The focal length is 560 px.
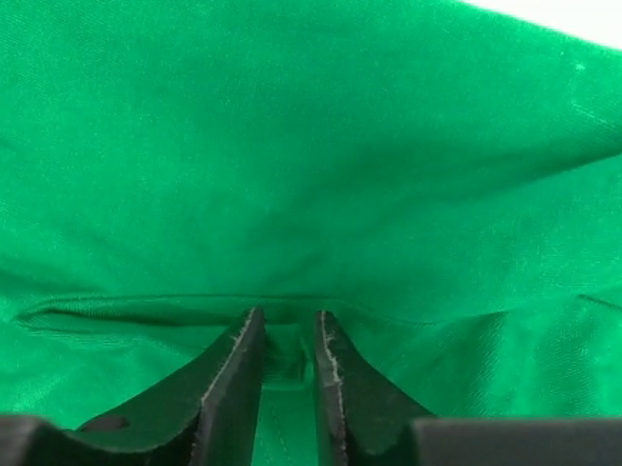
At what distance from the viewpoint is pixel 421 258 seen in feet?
0.482

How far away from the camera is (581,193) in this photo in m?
0.137

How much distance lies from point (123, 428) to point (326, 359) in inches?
1.96

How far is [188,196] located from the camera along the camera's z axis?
15.6 centimetres

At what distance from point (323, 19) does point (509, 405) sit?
0.114 m

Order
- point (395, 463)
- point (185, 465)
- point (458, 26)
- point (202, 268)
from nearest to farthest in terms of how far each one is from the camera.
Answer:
point (395, 463) → point (185, 465) → point (458, 26) → point (202, 268)

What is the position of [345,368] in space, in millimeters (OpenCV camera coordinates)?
(6, 25, 104)

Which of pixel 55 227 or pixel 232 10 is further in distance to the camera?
pixel 55 227

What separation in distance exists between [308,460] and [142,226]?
0.086 meters

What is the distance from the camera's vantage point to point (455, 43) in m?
0.136

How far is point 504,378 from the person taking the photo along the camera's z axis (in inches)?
5.99

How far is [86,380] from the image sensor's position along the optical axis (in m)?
0.174

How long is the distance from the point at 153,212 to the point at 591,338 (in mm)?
125

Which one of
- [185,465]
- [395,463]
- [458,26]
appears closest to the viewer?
[395,463]

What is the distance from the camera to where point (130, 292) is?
16.4 centimetres

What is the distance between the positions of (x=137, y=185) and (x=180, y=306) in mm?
37

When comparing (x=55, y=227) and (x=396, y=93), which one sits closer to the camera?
(x=396, y=93)

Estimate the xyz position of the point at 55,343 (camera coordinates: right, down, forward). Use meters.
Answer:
(-0.080, 0.035, 0.172)

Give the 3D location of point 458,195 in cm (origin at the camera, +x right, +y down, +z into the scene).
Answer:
(3.8, -1.0, 14.5)

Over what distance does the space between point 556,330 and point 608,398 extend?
2.4 centimetres

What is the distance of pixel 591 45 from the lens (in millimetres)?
134

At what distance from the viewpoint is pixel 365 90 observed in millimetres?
142

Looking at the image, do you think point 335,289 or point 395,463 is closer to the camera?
point 395,463
